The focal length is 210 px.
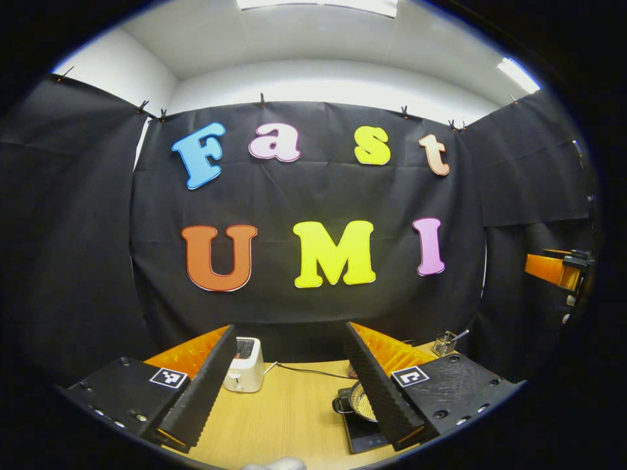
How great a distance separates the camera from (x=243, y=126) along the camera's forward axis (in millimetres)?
780

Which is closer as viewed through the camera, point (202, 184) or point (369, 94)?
point (202, 184)

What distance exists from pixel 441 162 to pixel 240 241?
113.9 centimetres

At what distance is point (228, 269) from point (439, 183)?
1.11 meters

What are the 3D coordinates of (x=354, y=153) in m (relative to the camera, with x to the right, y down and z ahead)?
(0.191, -0.412, 0.861)

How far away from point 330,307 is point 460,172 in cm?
112.2

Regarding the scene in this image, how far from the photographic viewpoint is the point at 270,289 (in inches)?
29.20

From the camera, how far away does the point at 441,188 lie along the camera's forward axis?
36.61 inches

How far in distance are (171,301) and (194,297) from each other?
11.6cm

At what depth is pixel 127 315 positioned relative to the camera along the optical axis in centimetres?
48.1

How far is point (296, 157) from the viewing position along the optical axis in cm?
81.2

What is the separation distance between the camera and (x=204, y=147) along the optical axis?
74.2 centimetres

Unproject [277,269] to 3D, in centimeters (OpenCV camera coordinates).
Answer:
(-13.3, 14.4, 75.4)

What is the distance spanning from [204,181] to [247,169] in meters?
0.19

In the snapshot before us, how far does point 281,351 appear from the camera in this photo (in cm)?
72.6

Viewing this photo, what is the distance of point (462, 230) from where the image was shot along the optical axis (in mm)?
934

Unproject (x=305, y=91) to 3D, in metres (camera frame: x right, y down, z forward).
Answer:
(-0.019, -0.923, 0.917)

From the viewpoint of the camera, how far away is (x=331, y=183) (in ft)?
2.70

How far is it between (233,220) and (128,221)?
437 mm

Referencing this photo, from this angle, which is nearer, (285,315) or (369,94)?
(285,315)
